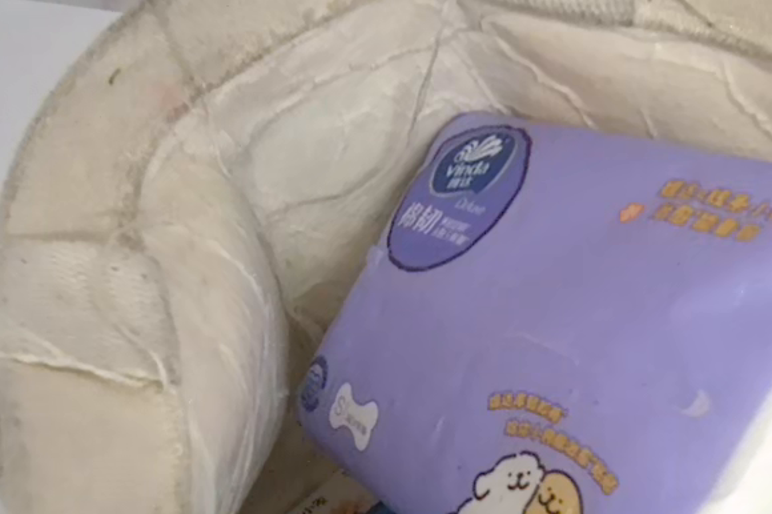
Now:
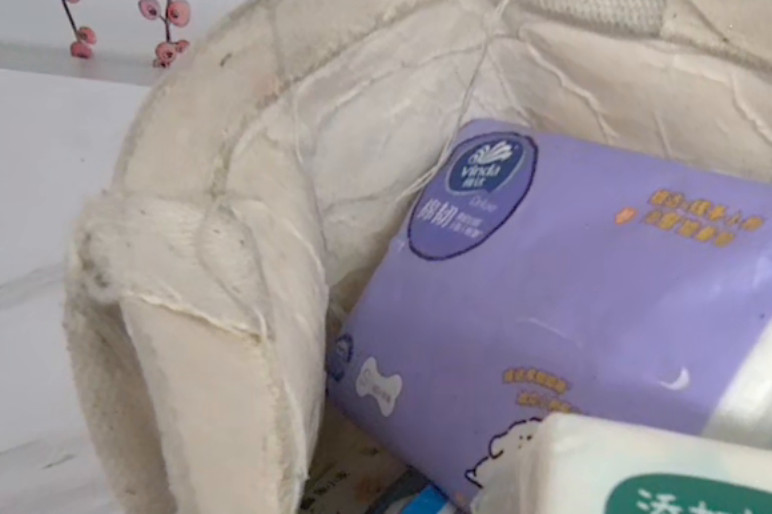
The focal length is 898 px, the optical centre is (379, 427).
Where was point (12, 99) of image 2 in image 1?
[28, 32]
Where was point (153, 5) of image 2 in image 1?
out of view
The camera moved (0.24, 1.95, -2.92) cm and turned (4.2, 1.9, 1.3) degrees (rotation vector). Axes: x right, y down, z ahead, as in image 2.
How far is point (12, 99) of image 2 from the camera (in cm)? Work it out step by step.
Same point in image 1: (28, 32)
Lens distortion: small, but non-square pixels can throw off triangulation
Depth by eye ≈ 55.5 cm
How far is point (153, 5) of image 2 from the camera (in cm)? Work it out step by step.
Same point in image 1: out of view, so can't triangulate
Depth by eye ≈ 57.8 cm
